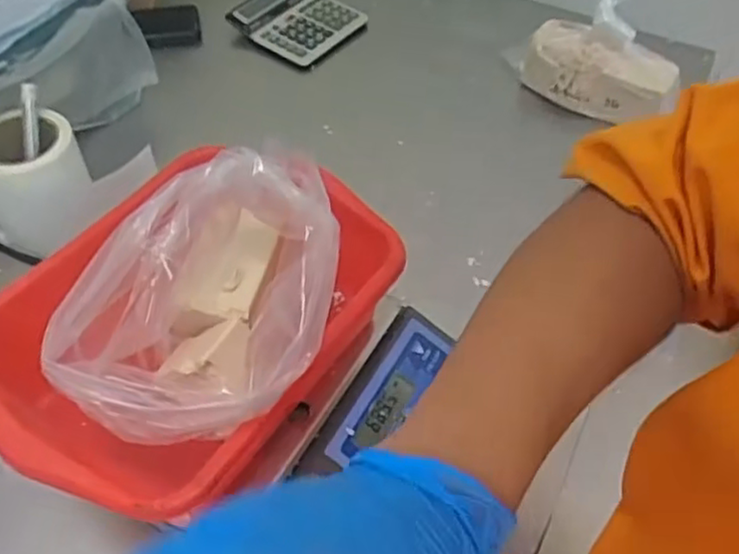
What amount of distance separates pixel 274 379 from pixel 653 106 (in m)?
0.705

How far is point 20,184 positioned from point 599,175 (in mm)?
592

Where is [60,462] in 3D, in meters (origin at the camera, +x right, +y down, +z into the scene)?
(-0.181, 0.109, 0.399)

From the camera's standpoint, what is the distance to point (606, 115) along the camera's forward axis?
906 millimetres

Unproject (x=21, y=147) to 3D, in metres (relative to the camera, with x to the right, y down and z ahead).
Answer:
(-0.387, -0.145, 0.759)

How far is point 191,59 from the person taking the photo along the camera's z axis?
96.8cm

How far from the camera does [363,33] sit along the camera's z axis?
1024 millimetres

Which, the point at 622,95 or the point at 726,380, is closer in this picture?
the point at 726,380

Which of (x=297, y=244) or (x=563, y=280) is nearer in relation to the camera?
(x=563, y=280)

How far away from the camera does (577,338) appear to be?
0.316 m

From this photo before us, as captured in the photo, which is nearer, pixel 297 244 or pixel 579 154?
pixel 579 154

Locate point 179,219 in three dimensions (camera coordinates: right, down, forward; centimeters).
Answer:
(-12.9, -3.9, 46.3)

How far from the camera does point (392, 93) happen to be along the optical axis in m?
0.923

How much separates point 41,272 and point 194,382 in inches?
5.32

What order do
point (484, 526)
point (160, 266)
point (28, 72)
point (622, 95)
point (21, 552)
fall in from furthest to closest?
point (622, 95) → point (28, 72) → point (21, 552) → point (160, 266) → point (484, 526)

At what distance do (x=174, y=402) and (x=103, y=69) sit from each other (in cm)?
59.8

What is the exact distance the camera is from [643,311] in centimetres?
33.4

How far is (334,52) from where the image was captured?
982 mm

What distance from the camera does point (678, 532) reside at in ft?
1.039

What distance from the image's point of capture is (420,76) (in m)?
0.884

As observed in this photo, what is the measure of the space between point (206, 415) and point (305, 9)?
31.13 inches

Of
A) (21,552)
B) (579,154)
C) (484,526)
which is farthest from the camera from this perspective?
(21,552)

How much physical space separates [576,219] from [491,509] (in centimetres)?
15.6
